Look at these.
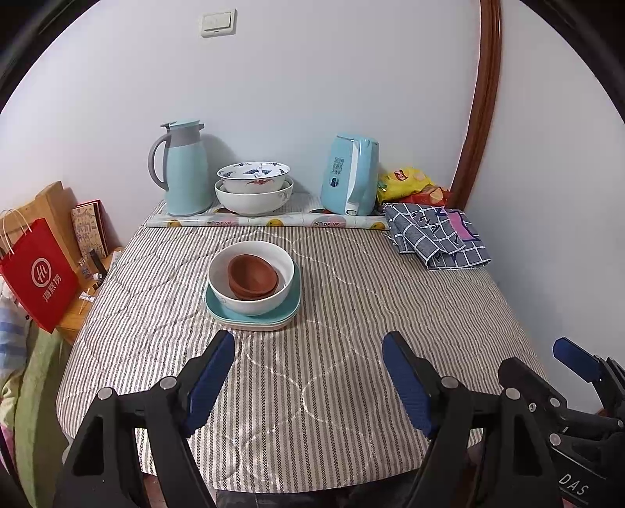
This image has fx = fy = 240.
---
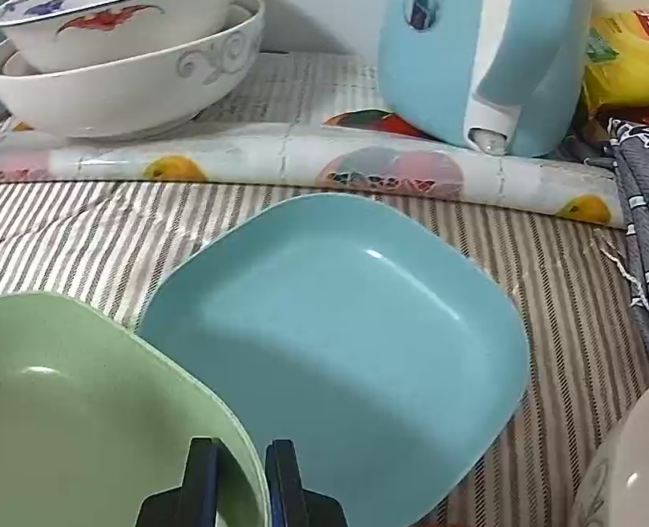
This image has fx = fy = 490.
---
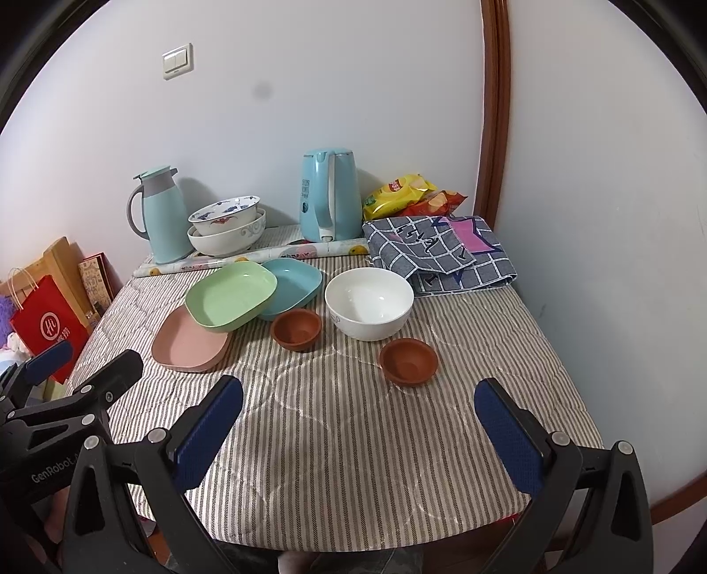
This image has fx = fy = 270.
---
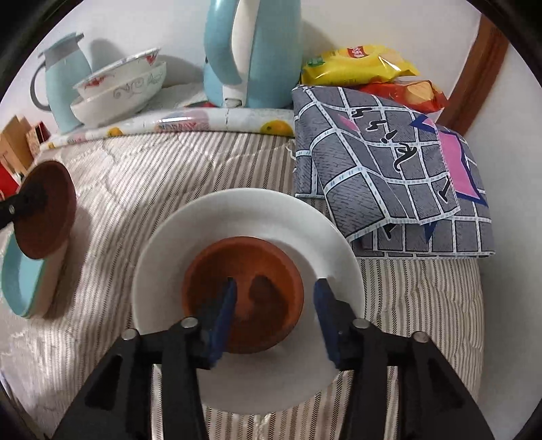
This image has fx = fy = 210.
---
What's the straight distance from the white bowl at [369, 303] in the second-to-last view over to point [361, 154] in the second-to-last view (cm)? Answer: 42.0
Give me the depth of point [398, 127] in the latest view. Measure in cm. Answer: 17.6
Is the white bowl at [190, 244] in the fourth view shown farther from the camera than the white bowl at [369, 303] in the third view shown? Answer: No
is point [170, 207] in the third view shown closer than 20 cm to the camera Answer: No
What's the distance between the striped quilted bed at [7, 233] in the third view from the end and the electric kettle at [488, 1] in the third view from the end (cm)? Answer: 31.0
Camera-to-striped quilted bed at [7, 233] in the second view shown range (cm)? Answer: 25.5
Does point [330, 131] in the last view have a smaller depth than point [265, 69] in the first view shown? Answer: Yes
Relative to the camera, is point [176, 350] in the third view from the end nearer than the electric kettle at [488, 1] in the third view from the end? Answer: Yes
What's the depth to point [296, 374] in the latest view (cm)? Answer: 9.1
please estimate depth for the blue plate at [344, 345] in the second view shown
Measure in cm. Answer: 21.2
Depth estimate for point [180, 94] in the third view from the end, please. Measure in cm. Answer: 26.2
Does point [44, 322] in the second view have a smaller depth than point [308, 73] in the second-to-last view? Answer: Yes
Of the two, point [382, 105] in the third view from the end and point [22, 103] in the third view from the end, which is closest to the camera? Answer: point [22, 103] in the third view from the end
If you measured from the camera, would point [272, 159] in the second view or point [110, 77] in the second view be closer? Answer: point [110, 77] in the second view
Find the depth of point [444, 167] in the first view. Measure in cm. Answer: 67.0
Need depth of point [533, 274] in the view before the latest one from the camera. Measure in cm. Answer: 54.8
